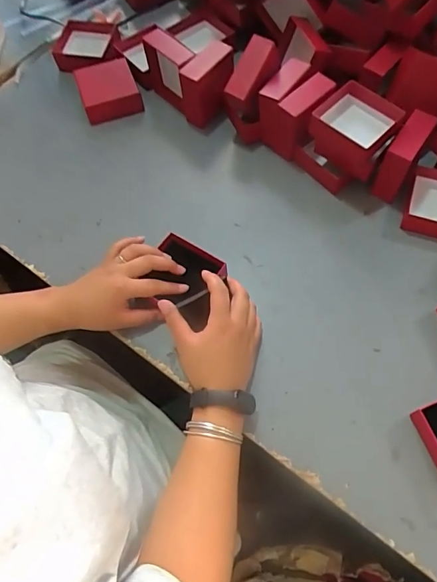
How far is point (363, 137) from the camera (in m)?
0.54
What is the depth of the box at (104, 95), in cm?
67.5
